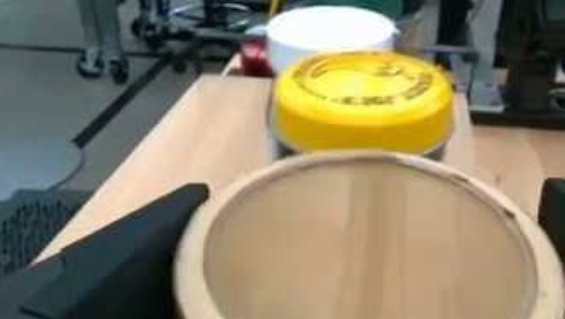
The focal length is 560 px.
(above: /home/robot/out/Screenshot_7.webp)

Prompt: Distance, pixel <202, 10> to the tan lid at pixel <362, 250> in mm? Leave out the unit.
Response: 2984

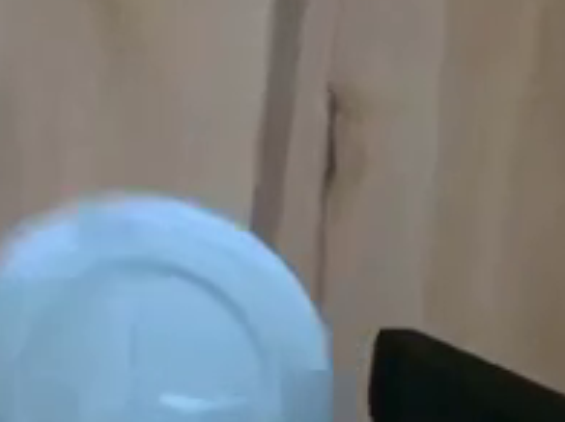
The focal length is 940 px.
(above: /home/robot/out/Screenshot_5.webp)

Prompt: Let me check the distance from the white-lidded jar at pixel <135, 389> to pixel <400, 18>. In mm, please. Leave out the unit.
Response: 167

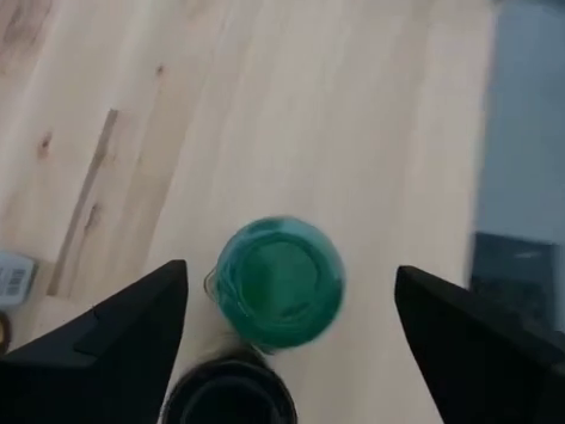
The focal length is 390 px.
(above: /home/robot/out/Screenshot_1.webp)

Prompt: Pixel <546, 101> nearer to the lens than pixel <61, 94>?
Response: no

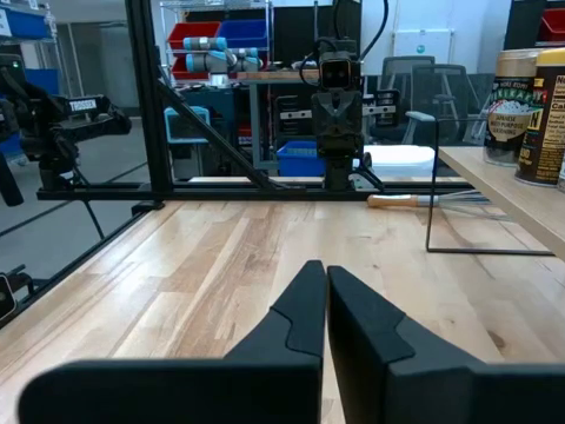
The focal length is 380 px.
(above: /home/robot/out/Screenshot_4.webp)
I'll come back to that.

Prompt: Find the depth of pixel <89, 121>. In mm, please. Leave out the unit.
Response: 787

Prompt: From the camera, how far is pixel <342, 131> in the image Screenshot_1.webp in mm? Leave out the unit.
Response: 267

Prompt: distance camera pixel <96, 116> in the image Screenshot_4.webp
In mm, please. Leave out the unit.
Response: 799

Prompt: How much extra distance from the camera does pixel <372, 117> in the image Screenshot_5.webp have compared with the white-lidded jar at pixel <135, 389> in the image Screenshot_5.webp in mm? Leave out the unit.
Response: 139

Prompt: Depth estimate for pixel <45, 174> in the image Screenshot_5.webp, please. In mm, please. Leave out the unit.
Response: 210

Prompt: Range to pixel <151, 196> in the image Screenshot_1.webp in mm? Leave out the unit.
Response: 382

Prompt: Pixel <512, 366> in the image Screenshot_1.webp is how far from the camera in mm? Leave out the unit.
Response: 68

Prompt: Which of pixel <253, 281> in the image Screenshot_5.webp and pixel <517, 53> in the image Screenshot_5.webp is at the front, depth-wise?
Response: pixel <253, 281> in the image Screenshot_5.webp

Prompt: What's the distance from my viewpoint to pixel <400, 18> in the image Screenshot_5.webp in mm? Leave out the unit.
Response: 248

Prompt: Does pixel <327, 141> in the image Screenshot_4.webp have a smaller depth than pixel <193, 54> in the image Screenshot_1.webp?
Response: no

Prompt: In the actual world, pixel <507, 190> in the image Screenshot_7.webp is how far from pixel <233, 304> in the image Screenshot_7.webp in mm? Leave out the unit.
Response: 505

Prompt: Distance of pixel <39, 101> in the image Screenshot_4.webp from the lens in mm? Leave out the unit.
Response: 724

